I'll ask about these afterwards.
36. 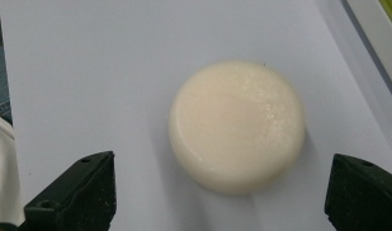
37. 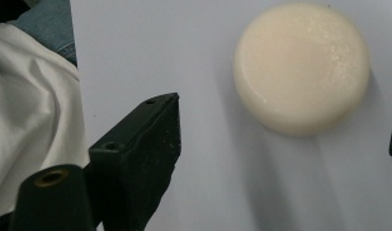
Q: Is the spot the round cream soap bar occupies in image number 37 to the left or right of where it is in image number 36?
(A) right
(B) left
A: (A)
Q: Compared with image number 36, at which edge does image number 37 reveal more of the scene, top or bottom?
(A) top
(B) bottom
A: (B)
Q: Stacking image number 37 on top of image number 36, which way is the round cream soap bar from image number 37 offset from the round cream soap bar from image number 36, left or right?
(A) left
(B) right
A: (B)
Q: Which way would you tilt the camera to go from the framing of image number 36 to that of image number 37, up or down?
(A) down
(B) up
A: (A)
